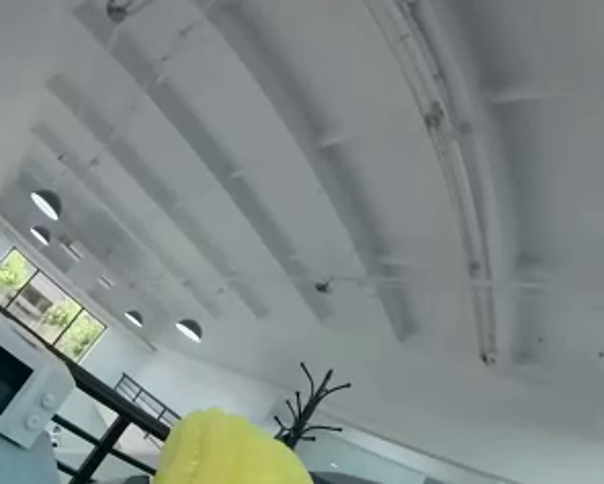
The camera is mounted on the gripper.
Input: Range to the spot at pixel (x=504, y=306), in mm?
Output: roughly 2827mm
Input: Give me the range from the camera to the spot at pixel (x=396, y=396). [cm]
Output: roughly 388.5cm
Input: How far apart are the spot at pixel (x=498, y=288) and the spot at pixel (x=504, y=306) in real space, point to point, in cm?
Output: roughly 26.2cm
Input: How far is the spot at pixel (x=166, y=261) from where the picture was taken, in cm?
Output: roughly 604.3cm
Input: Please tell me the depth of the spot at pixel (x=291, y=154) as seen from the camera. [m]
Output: roughly 3.340m
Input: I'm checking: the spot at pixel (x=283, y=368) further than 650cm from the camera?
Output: no
